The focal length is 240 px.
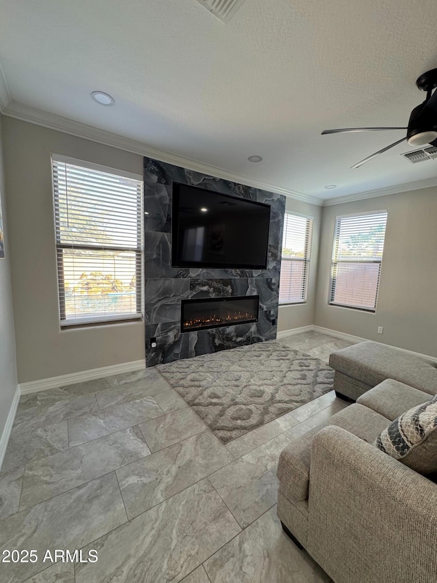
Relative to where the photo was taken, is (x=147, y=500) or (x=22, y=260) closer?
(x=147, y=500)

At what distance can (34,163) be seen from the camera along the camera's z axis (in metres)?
2.29

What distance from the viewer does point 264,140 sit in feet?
8.39

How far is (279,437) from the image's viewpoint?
192 centimetres

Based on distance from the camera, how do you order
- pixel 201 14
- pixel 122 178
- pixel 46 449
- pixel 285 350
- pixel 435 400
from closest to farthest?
pixel 435 400
pixel 201 14
pixel 46 449
pixel 122 178
pixel 285 350

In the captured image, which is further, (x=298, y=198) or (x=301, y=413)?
(x=298, y=198)

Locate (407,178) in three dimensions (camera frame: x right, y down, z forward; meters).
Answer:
(2.80, -1.67, 3.48)

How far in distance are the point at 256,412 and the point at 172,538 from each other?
1.17 m

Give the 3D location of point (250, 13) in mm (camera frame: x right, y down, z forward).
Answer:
(175, -1497, 1270)

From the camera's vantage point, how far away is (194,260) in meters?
3.36

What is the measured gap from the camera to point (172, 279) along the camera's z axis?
321cm

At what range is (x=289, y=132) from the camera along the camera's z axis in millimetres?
2363

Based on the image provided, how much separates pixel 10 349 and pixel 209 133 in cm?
284

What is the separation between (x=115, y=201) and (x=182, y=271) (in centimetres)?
117

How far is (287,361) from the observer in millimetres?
3400

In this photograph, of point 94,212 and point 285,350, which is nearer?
point 94,212

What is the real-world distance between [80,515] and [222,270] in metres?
2.96

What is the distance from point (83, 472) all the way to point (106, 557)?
574 millimetres

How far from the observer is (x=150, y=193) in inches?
115

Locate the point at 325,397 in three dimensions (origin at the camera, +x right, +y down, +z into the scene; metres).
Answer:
(1.14, 1.13, 2.51)

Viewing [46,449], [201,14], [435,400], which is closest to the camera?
[435,400]

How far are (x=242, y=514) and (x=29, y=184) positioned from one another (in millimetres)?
3165

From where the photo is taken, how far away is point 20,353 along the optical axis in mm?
2379
